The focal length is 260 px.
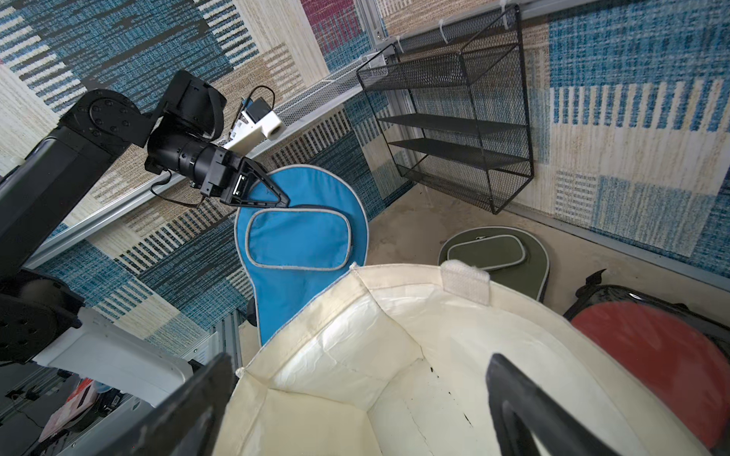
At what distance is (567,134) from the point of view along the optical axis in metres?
0.464

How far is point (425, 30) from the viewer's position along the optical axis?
1.729 ft

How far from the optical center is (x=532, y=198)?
59.6 centimetres

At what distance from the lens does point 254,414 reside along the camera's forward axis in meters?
0.236

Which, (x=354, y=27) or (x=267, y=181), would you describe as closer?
(x=267, y=181)

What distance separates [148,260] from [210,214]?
0.178 metres

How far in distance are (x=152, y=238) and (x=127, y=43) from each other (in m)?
0.386

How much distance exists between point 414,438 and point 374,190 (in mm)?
647

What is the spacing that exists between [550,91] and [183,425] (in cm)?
59.2

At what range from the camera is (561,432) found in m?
0.066

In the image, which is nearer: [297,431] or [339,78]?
[297,431]

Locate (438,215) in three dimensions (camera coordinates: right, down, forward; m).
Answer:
(0.202, -0.033, 0.716)

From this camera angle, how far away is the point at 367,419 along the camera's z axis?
0.402m

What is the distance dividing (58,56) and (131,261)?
1.316ft

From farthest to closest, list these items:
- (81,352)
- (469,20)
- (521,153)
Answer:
1. (521,153)
2. (469,20)
3. (81,352)

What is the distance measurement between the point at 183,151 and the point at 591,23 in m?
0.581

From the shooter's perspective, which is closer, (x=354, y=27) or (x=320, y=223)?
(x=320, y=223)

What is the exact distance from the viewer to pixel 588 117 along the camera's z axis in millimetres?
423

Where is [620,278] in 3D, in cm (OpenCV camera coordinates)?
(41.7, 7.6, 42.7)

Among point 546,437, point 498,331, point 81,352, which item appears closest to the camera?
point 546,437

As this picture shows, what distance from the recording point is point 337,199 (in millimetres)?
416

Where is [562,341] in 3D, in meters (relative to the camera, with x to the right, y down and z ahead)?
(0.127, 0.068, 0.169)

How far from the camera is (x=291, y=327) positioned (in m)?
0.256
